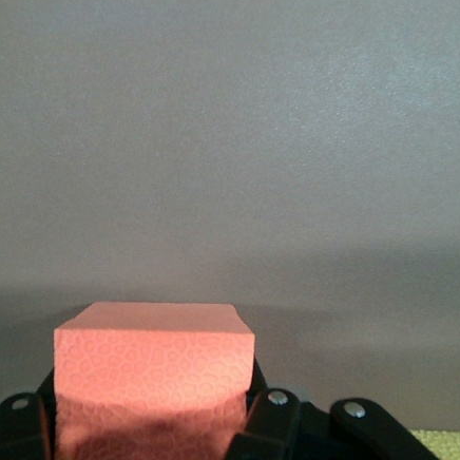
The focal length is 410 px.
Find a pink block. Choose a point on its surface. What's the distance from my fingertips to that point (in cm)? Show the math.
Where the fingertips would meet: at (160, 357), depth ≈ 16.4 cm
Pink block: at (153, 376), depth ≈ 11.7 cm
Ahead = object depth − fingertip depth = 11.7 − 16.4 = -4.7 cm
Right of the fingertips ≈ 0.1 cm
Down from the fingertips ≈ -1.1 cm
Total distance = √(ahead² + right² + down²) = √((-4.7)² + 0.1² + (-1.1)²) = 4.8 cm
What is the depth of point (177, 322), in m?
0.136
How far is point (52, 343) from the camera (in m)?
0.187
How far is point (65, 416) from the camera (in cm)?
11.7
